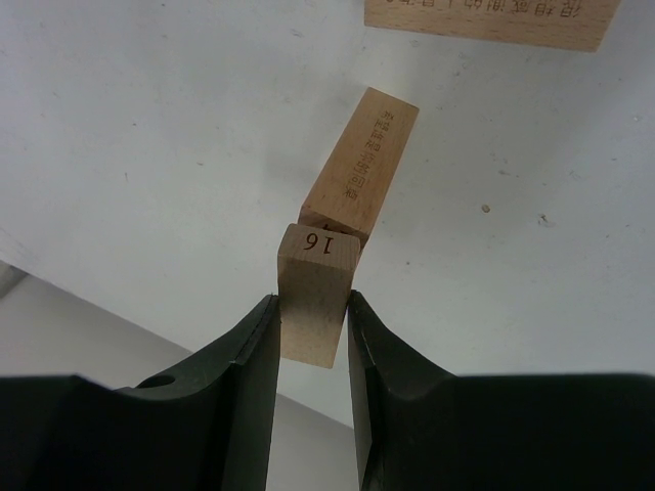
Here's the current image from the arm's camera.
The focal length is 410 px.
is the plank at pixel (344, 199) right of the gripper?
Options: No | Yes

Yes

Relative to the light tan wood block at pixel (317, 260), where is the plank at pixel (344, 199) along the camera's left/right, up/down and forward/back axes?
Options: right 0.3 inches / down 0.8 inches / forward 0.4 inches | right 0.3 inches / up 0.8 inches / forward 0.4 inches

right 0.3 inches / up 0.8 inches / forward 0.4 inches

